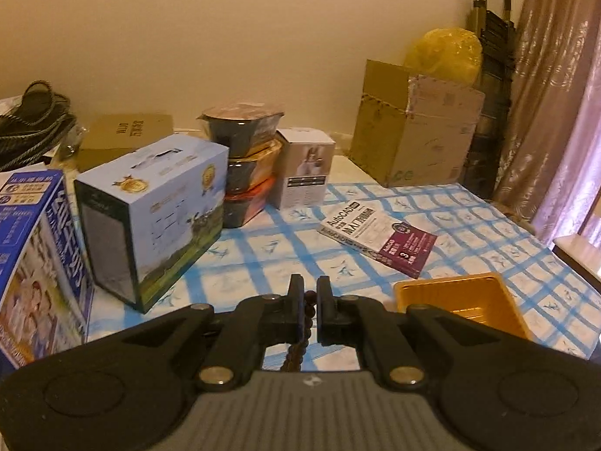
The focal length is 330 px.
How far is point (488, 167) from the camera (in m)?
1.92
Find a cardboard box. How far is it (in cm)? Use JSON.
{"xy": [416, 131], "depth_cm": 101.5}
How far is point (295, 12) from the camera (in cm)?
114.1
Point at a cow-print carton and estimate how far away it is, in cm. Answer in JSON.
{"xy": [155, 214], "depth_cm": 41.5}
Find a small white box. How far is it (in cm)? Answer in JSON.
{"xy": [305, 169], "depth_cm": 79.0}
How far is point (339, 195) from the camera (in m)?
0.96
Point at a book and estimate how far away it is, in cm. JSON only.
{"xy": [377, 238], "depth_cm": 73.7}
